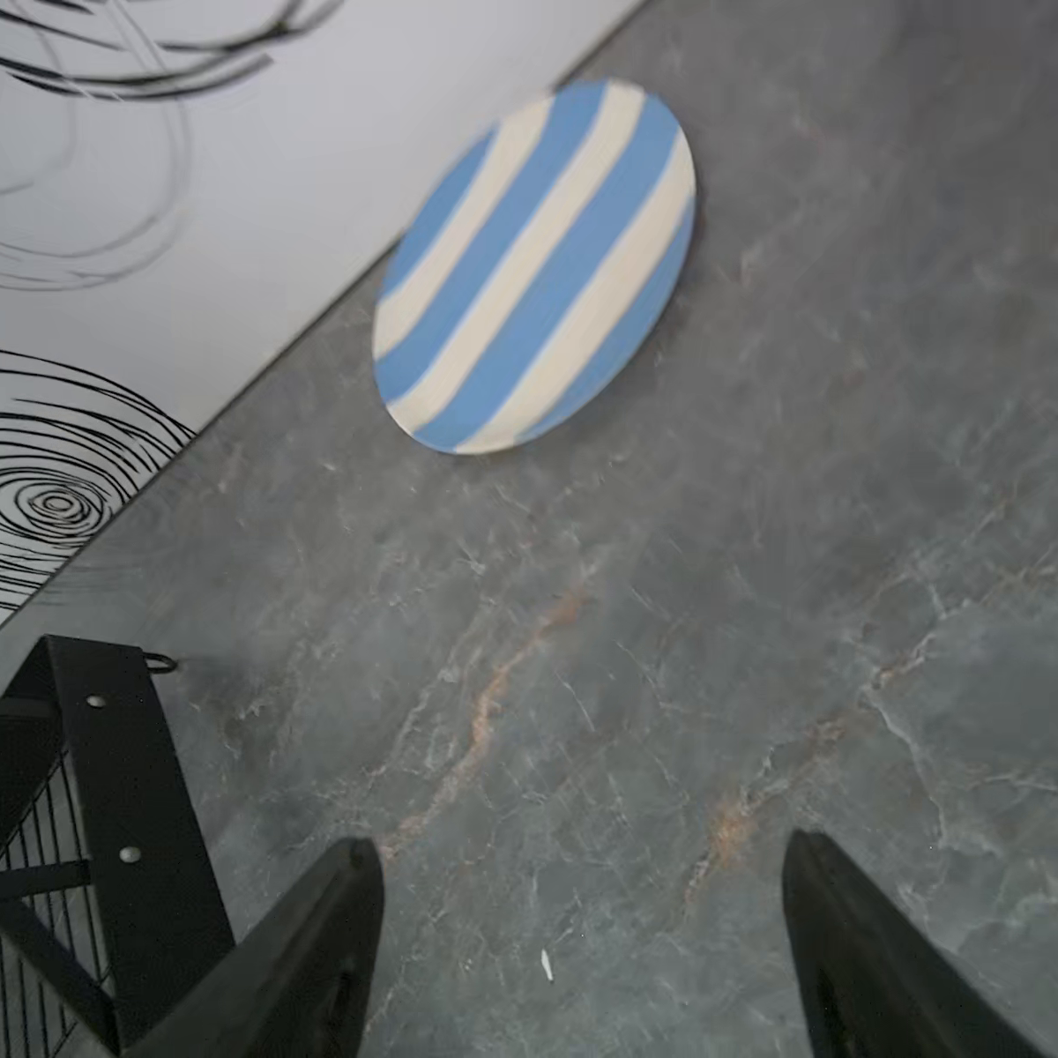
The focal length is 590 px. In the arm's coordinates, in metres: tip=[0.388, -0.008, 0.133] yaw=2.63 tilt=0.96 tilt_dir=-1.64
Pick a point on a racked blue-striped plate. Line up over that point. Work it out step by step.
Racked blue-striped plate: at (541, 251)
Going straight down, the gripper lands at: (780, 820)
Offset right in the picture ≈ -0.091 m
Offset up in the picture ≈ 0.252 m
Picture right, in the arm's axes = (cos(yaw), sin(yaw)) = (cos(2.63), sin(2.63)) = (-0.872, 0.490)
Picture up, in the arm's axes = (-sin(yaw), cos(yaw)) = (-0.490, -0.872)
Move = offset right × picture right + offset up × picture up = -0.091 × (-0.872, 0.490) + 0.252 × (-0.490, -0.872) = (-0.044, -0.264) m
New position = tip + move = (0.388, -0.008) + (-0.044, -0.264) = (0.344, -0.272) m
Distance to move = √((-0.044)² + (-0.264)²) = 0.268 m
Lined up already (within 0.02 m)? 0.268 ≥ 0.02, so no
